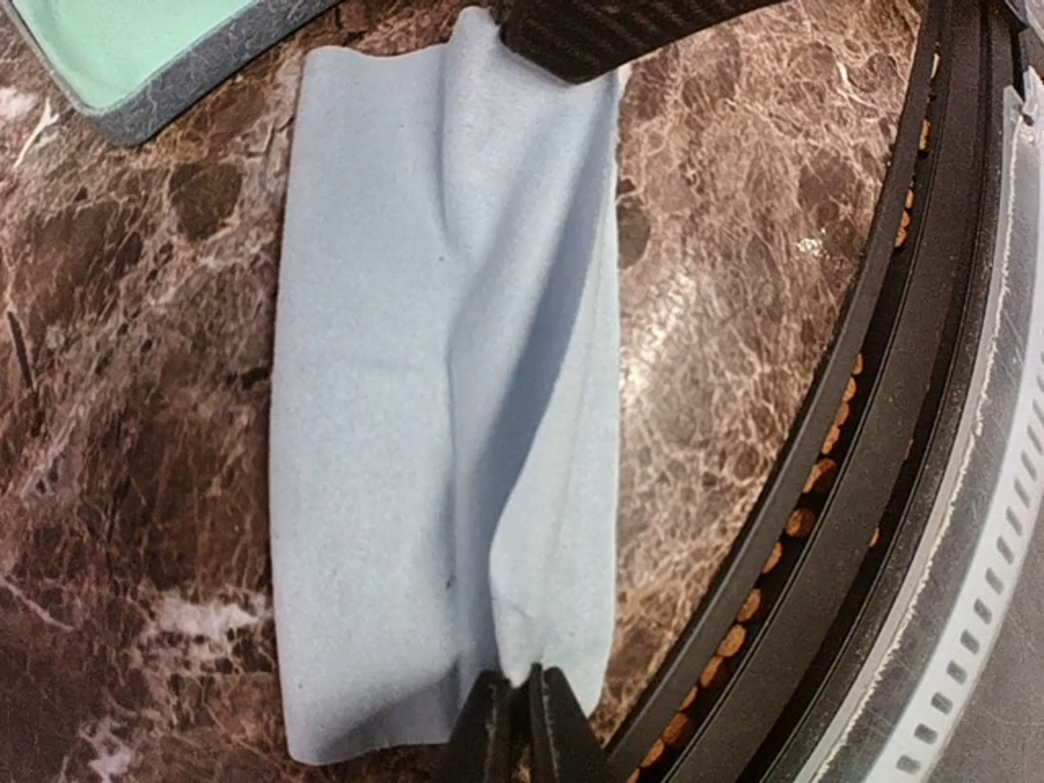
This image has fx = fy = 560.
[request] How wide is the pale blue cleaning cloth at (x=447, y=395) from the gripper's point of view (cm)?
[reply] Approx. 6.1 cm.
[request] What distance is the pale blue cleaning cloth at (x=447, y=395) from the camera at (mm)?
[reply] Approx. 96 mm.
